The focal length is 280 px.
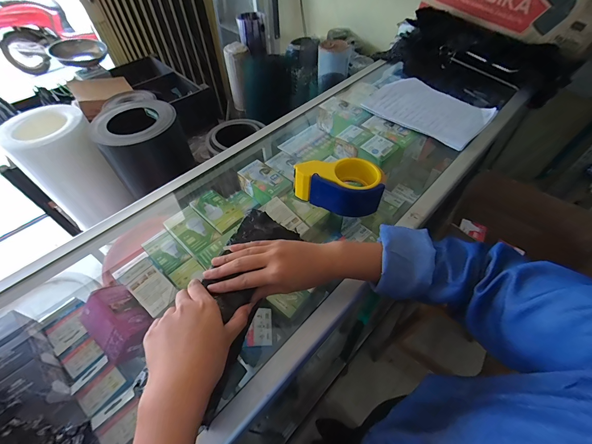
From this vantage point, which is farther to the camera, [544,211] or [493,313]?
[544,211]

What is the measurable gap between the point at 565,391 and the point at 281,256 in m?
0.272

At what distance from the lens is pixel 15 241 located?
6.191 ft

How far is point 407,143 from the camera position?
606 millimetres

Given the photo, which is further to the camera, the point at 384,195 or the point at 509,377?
the point at 384,195

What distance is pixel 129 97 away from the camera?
47.43 inches

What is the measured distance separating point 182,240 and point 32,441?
313 millimetres

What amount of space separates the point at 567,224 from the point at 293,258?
2.339 ft

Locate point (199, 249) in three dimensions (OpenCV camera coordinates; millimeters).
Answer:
(-179, 51, 516)

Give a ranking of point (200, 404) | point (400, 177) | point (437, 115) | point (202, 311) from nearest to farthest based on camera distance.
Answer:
1. point (200, 404)
2. point (202, 311)
3. point (437, 115)
4. point (400, 177)

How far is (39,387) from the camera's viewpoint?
38.8 centimetres

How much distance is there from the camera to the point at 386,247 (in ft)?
1.097

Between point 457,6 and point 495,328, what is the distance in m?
0.922

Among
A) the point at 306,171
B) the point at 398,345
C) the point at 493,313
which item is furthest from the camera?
the point at 398,345

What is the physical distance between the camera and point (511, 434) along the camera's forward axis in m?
0.204

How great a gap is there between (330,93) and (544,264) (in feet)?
2.120

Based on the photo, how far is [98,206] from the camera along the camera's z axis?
3.195ft

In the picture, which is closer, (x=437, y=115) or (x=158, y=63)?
(x=437, y=115)

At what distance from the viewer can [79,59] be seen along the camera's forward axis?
1461 millimetres

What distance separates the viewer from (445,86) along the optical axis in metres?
0.855

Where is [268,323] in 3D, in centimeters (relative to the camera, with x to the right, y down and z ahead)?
(-4.7, 17.3, 47.4)

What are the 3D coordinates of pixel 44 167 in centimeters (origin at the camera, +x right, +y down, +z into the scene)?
(-73.8, -15.9, 81.7)

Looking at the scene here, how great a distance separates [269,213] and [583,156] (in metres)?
1.238
